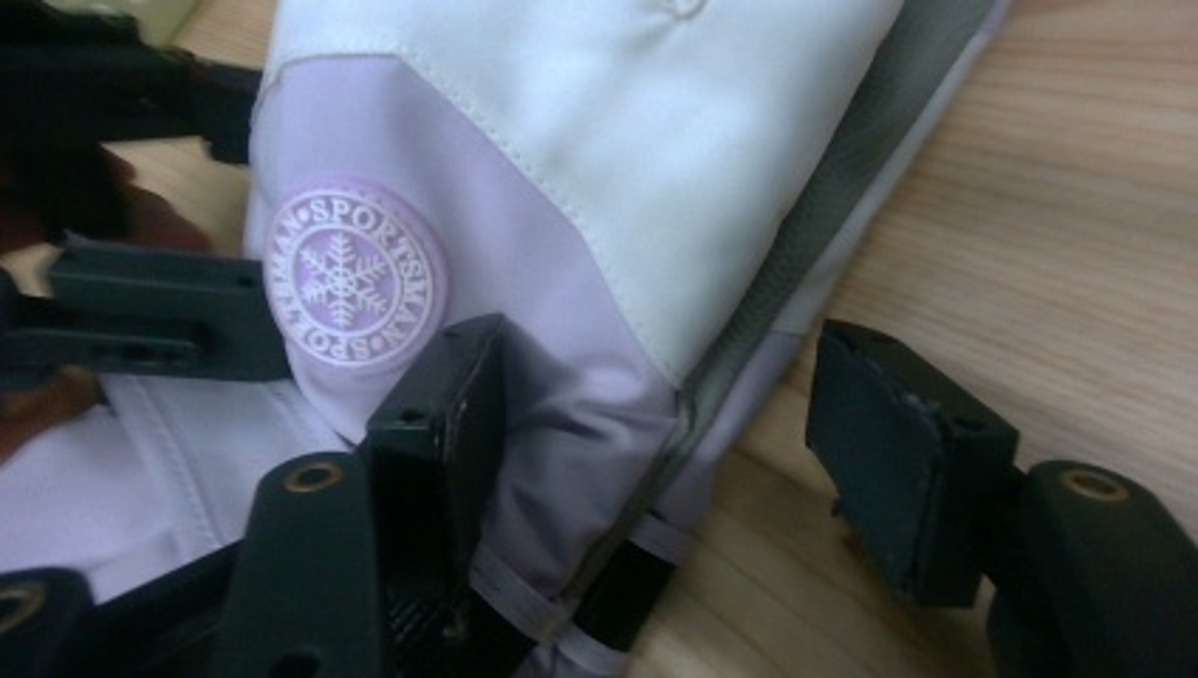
Is the round embossed snowflake badge small enough across to fit a 1 centimeter opening? -> no
From where this photo was taken, how far away is the round embossed snowflake badge? Use centimeters. -> roughly 9.2 centimeters
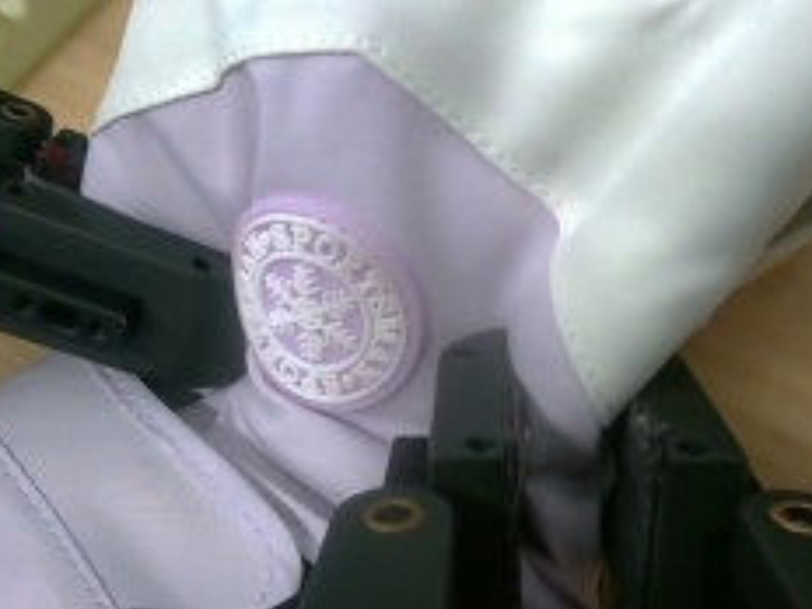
From where this photo was taken, how far away is the glove at (509, 138)? Use centimeters. -> roughly 8.7 centimeters
